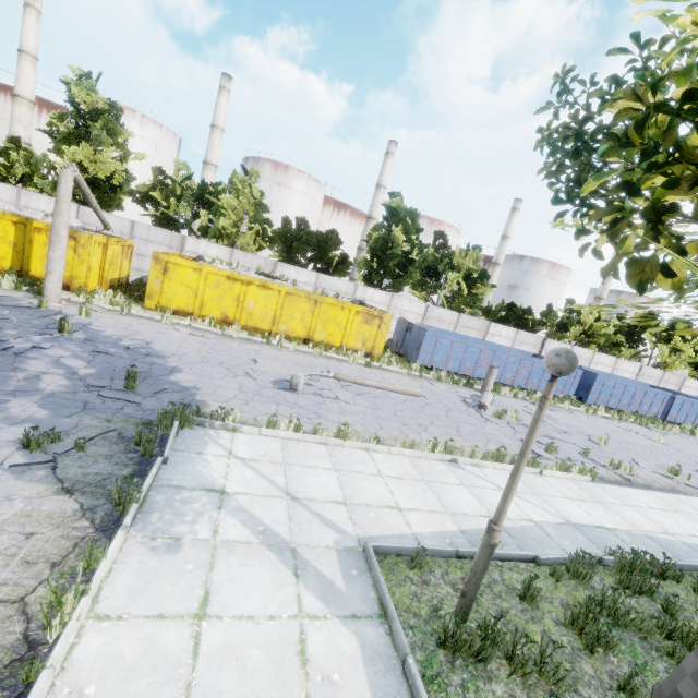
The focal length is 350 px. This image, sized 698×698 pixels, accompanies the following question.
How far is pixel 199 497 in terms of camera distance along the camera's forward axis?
16.6ft

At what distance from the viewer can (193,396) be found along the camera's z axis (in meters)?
8.31

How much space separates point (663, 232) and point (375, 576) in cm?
473

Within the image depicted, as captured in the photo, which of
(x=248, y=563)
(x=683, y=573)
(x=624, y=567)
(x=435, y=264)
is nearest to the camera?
(x=248, y=563)

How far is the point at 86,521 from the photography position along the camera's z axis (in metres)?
4.15

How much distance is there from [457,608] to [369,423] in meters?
5.61

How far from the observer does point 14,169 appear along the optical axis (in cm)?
2744

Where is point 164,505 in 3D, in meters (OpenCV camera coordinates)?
(-2.51, 2.12, 4.73)

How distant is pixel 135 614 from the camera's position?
10.9 ft

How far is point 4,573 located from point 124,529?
0.99m

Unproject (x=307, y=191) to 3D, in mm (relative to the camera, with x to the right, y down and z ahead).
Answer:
(-6177, -23185, 51344)

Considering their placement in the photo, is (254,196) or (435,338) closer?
(435,338)

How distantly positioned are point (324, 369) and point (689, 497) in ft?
41.7

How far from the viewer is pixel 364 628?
380 cm

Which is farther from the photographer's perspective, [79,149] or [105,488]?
[79,149]

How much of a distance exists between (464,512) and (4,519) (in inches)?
264

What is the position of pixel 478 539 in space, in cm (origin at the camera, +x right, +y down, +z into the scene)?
(219, 323, 591)

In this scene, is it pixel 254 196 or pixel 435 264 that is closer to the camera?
pixel 254 196

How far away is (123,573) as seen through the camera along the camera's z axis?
12.0 ft

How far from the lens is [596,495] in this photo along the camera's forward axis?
9.12 meters

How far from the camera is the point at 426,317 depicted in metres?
27.0

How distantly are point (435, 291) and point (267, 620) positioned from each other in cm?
3225

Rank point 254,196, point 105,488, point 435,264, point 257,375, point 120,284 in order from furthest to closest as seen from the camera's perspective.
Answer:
point 435,264
point 254,196
point 120,284
point 257,375
point 105,488
